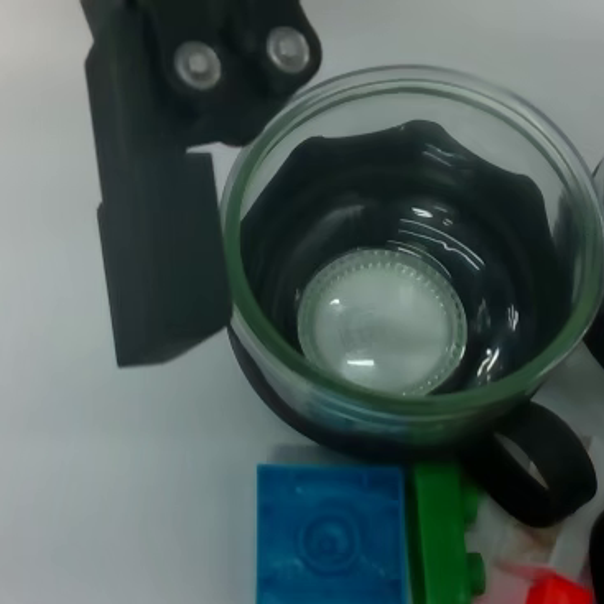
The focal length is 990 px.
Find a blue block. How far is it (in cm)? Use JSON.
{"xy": [331, 522], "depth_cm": 21.5}
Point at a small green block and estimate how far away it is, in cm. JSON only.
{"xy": [448, 576], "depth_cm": 21.0}
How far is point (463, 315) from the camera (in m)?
0.240
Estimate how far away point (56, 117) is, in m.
0.255
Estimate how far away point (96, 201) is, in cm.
24.8
